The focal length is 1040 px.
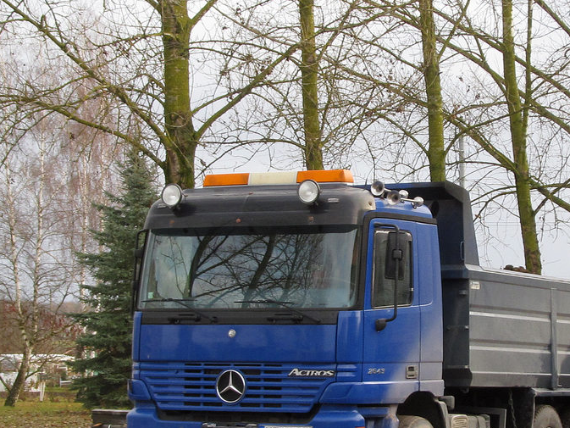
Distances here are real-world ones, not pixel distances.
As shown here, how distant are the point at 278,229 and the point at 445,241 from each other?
93.9 inches

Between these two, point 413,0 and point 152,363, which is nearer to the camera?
point 152,363

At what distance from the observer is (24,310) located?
39157mm

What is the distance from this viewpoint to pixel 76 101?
49.7 ft

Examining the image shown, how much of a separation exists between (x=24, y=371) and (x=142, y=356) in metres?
29.3

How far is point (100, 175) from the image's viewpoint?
4019 centimetres

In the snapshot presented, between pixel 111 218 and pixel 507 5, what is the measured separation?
1466 cm

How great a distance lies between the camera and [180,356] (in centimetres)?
922

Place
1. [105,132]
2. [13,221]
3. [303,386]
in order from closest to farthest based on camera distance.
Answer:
[303,386] < [105,132] < [13,221]

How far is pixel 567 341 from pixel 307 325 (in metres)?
4.95

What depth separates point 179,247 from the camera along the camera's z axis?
31.4 feet

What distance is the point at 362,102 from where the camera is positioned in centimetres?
1583

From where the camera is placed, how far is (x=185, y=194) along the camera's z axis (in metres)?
9.87

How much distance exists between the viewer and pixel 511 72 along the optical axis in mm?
19830

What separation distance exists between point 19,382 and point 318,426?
30.4 metres

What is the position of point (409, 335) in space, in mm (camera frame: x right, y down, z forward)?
(1127, 1096, 9404)

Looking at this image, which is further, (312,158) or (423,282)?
(312,158)

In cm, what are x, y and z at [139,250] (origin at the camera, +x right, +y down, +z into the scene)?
(-137, 34, 987)

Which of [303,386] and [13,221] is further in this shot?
[13,221]

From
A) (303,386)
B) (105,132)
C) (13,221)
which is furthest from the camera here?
(13,221)

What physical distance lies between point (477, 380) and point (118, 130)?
7.19 metres

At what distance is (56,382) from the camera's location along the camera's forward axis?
49457 millimetres

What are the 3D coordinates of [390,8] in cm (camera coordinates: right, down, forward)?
(152, -298, 1513)
